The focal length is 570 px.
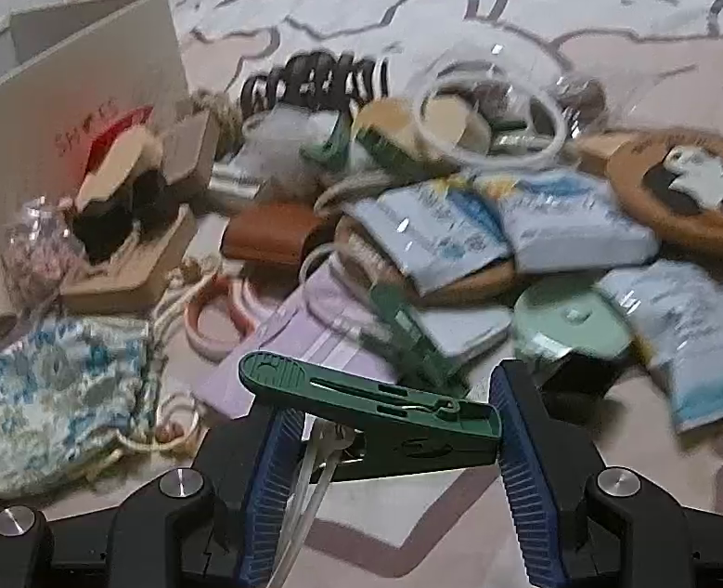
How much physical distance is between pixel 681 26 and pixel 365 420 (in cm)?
49.3

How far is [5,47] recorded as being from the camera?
500 millimetres

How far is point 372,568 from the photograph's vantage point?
0.164 metres

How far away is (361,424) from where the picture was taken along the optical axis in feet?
0.352

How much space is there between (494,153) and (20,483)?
10.88 inches

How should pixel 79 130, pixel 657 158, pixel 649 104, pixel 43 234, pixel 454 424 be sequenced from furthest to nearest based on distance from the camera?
pixel 79 130 → pixel 649 104 → pixel 43 234 → pixel 657 158 → pixel 454 424

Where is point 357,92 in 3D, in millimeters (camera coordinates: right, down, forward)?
(-3, -123, 336)

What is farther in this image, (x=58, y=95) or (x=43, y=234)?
(x=58, y=95)

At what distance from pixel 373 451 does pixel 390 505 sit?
0.078 metres

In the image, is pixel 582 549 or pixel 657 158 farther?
pixel 657 158

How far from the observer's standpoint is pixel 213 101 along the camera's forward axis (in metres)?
0.372

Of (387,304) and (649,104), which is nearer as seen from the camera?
(387,304)

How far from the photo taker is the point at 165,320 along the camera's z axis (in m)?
0.272

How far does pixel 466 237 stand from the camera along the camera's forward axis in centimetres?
24.1

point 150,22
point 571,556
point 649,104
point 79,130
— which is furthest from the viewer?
point 150,22

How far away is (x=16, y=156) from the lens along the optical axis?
316mm

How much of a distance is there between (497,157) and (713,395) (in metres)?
0.169

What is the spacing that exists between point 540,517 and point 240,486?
46 mm

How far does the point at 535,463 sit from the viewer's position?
3.51 inches

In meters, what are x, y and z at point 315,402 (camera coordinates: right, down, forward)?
(-0.009, 0.020, 0.106)

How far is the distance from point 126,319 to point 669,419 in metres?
0.246

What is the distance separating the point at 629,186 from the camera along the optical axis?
232mm

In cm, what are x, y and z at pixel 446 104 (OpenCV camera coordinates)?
(4.4, -9.7, 28.1)
